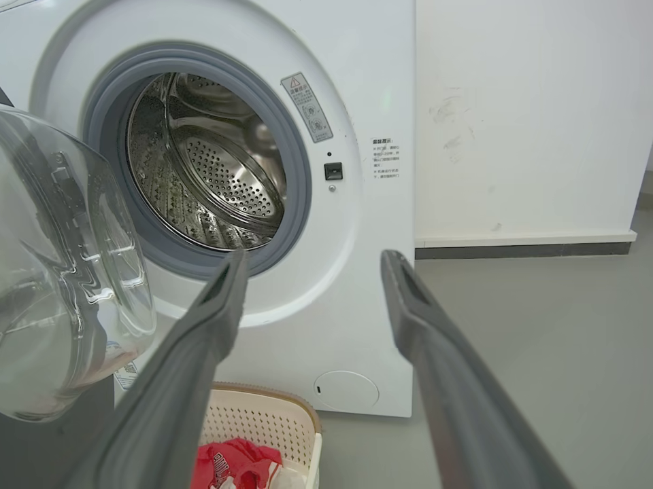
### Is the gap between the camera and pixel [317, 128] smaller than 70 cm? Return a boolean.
true

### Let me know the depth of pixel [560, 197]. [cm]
97 cm

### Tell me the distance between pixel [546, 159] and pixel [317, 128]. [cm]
80 cm

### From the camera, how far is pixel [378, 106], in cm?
37 cm

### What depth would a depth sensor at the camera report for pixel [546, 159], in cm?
93 cm

